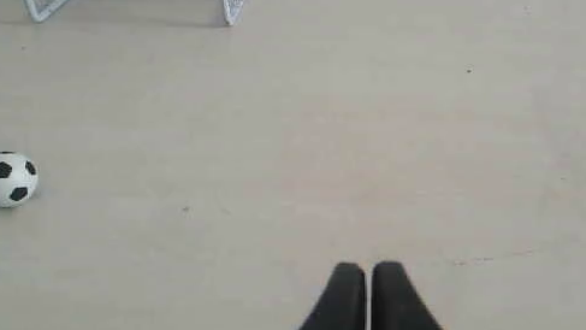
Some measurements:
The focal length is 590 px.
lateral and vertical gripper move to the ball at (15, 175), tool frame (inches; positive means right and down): (-8.8, 3.0)
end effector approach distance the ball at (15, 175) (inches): 9.7
